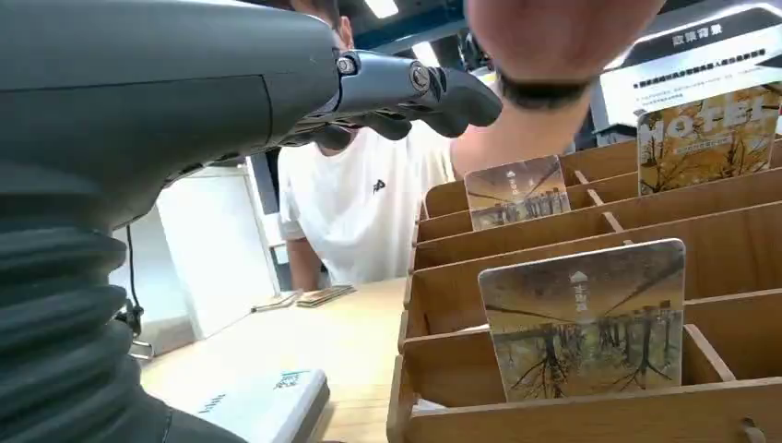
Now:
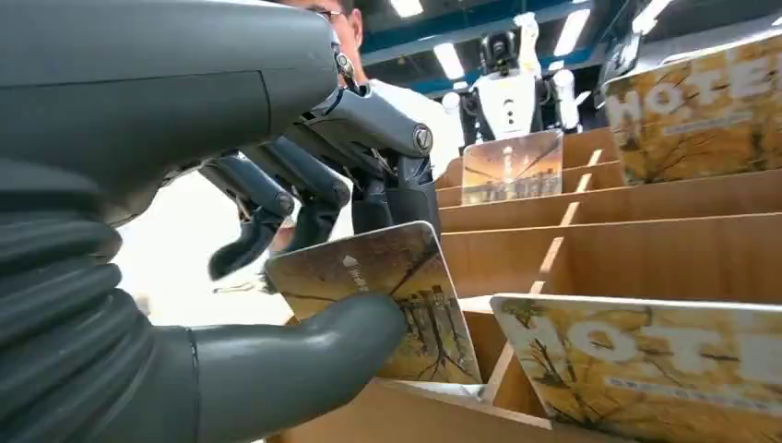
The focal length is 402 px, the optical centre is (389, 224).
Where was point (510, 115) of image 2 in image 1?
hidden
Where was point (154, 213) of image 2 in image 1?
[187, 239]
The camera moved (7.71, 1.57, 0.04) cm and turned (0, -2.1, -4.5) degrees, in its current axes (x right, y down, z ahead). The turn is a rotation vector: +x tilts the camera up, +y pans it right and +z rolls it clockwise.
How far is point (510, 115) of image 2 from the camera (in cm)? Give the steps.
Match in image 1: hidden, so can't triangulate
Estimated depth ≈ 197.1 cm
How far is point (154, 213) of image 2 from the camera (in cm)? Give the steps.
Match in image 1: (187, 239)
Lens distortion: small
With the camera's turn undone = (187, 239) rotated by (0, 2.1, 4.5) degrees = (205, 224)
Disparity in x = 205 − 154 = 51 px
Pixels from centre = 205 − 389 = -184 px
Depth = (focal length × move right − pixels from centre × move ahead) / disparity = (402 × 7.71 − (-184) × 0.04) / 51 = (3099.42 − (-7.36)) / 51 = 3106.78 / 51 = 60.9 cm
